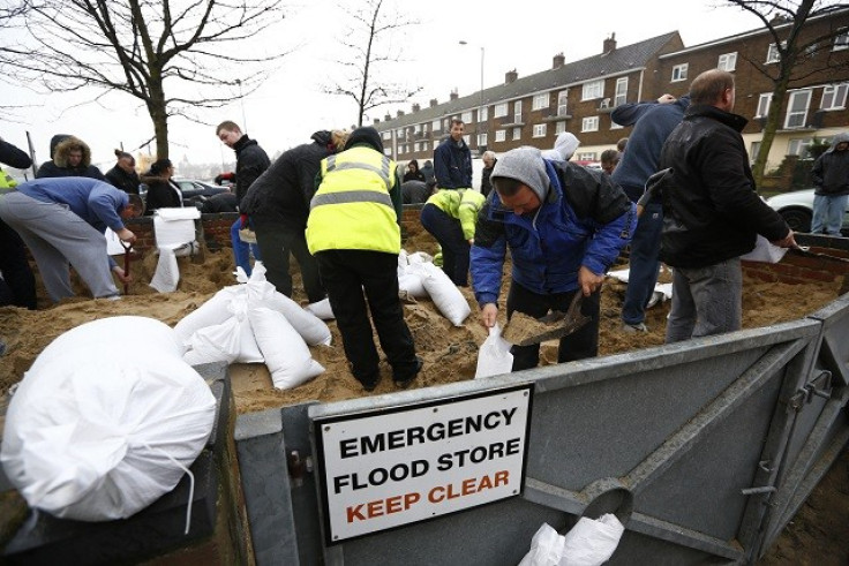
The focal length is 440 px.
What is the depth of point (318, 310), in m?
3.631
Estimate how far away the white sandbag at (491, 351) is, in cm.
227.5
